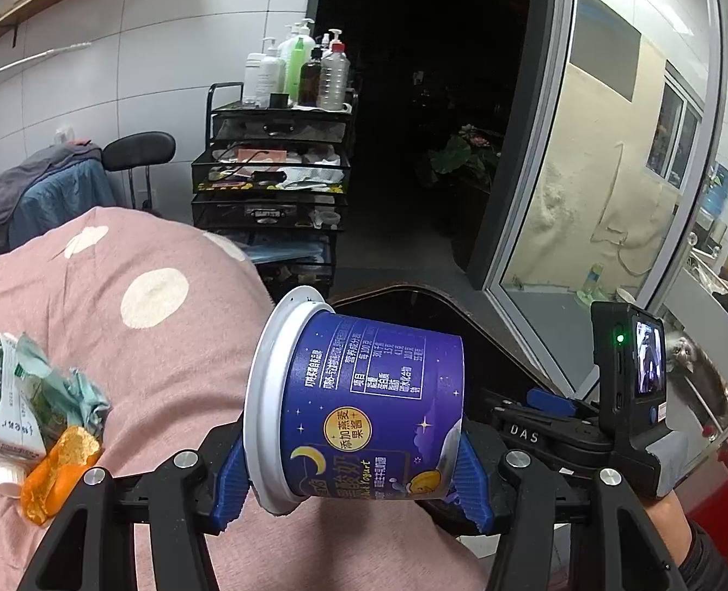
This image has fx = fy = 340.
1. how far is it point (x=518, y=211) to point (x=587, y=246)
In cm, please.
63.0 centimetres.
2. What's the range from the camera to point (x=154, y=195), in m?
1.126 metres.
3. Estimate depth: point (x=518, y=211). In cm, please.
145.1 centimetres.
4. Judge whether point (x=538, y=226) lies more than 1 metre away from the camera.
Yes.
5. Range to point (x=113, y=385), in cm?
20.2 centimetres.
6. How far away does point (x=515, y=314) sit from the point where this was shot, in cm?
151.1 centimetres.
